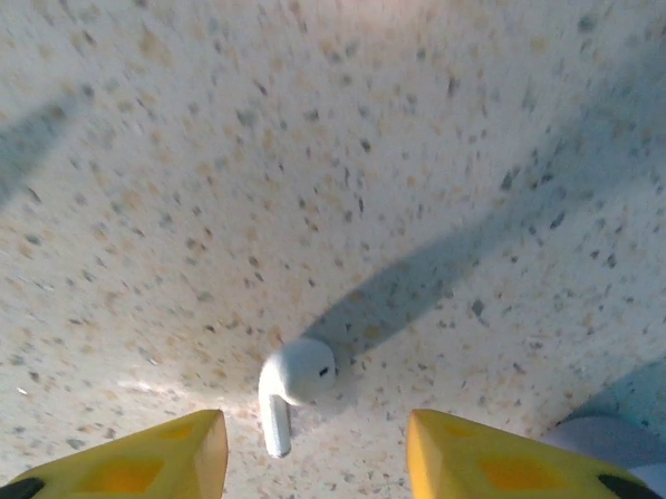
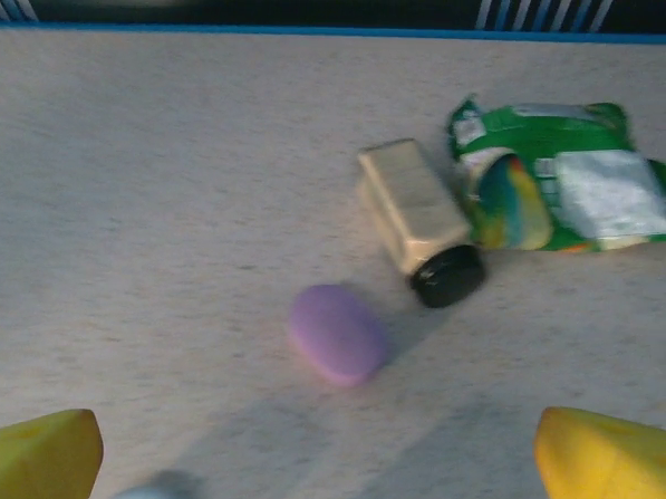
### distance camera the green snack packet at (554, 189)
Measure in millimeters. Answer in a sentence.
In camera coordinates, the green snack packet at (554, 189) has a depth of 278 mm.

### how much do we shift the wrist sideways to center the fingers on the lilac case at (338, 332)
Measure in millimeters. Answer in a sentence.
With respect to the gripper tips, the lateral displacement of the lilac case at (338, 332) is 13 mm to the right.

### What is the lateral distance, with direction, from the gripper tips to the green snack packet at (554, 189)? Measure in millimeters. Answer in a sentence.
Lining my fingers up with the green snack packet at (554, 189) takes a sideways move of 154 mm to the right.

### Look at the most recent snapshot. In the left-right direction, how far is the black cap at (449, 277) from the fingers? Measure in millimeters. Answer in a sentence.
The TCP must translate sideways to align with the black cap at (449, 277), by 73 mm to the right.

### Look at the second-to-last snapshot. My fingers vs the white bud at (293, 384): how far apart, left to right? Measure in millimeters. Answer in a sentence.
Laterally, the white bud at (293, 384) lies away from the gripper tips by 5 mm to the left.

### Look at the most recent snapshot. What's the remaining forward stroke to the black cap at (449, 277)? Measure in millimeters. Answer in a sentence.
Moving straight along its axis, the tool tip reaches the level of the black cap at (449, 277) after 142 mm.

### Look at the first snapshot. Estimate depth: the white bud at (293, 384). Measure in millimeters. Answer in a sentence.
Along the camera's viewing axis, the white bud at (293, 384) is 100 mm out.

